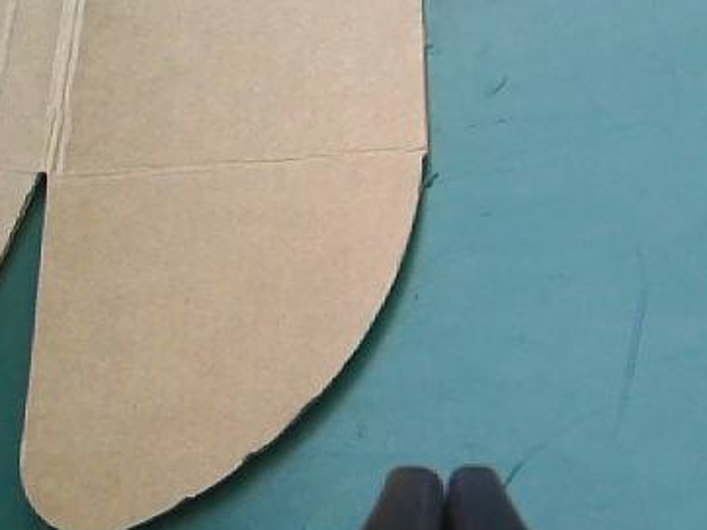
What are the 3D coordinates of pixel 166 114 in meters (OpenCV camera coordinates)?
(-0.049, -0.040, 0.264)

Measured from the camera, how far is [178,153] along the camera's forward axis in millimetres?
259

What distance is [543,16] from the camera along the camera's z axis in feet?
0.861

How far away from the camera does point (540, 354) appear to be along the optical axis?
0.223 m

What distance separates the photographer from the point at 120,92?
0.269 metres

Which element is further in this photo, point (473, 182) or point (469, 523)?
point (473, 182)

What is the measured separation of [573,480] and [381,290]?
64 millimetres

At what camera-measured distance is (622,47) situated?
255 mm

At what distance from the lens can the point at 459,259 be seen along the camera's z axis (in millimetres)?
236

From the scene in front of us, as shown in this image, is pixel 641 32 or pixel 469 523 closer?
pixel 469 523

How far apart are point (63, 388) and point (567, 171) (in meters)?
0.134

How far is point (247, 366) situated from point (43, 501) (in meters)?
0.054

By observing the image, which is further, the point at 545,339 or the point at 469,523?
the point at 545,339

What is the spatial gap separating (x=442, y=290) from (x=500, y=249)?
1.8 cm

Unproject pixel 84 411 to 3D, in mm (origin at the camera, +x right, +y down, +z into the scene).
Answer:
(-63, 35, 234)

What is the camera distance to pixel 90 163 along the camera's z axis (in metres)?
0.262

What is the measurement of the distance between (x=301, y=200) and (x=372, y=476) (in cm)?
7.3

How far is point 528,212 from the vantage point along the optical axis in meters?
0.239

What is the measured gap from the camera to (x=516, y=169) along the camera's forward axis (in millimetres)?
244

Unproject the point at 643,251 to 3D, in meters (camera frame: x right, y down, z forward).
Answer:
(0.071, -0.003, 0.230)

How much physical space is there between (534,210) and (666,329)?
0.144 feet
